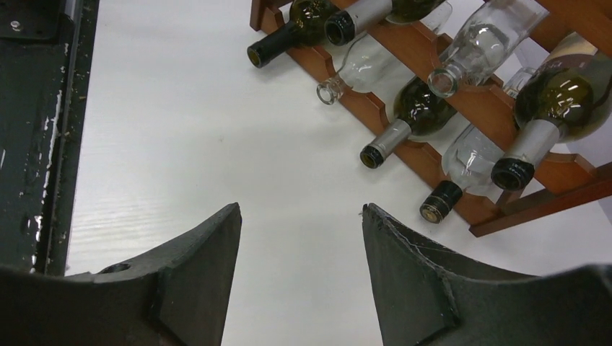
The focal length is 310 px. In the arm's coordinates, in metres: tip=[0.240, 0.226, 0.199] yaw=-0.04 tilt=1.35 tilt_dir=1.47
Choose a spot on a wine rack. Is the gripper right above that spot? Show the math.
Wine rack: pixel (576, 183)
Spot straight below the gripper: (254, 270)
Gap right in the picture: about 0.268 m
Gap up in the picture: about 0.063 m
Picture right, in the arm's axes = (cos(yaw), sin(yaw)) = (cos(-0.04), sin(-0.04)) = (0.999, -0.040)
Picture up, in the arm's axes = (-sin(yaw), cos(yaw)) = (0.040, 0.999)
Move = gap right * picture right + gap up * picture up = 0.268 * (0.999, -0.040) + 0.063 * (0.040, 0.999) = (0.270, 0.052) m
Goal = tip + move = (0.240, 0.226) + (0.270, 0.052) = (0.510, 0.278) m
Distance to move = sqrt(0.270^2 + 0.052^2) = 0.275 m
Lined up (within 0.02 m)? 0.275 >= 0.02, so no
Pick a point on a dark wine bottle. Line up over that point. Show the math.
Dark wine bottle: pixel (300, 34)
Spot straight below the gripper: (254, 270)
Gap right in the picture: about 0.035 m
Gap up in the picture: about 0.296 m
Picture right, in the arm's axes = (cos(yaw), sin(yaw)) = (cos(-0.04), sin(-0.04)) = (0.999, -0.040)
Picture up, in the arm's axes = (-sin(yaw), cos(yaw)) = (0.040, 0.999)
Move = gap right * picture right + gap up * picture up = 0.035 * (0.999, -0.040) + 0.296 * (0.040, 0.999) = (0.047, 0.294) m
Goal = tip + move = (0.240, 0.226) + (0.047, 0.294) = (0.287, 0.520) m
Distance to move = sqrt(0.047^2 + 0.294^2) = 0.298 m
Already lined up (within 0.02 m)? 0.298 >= 0.02, so no
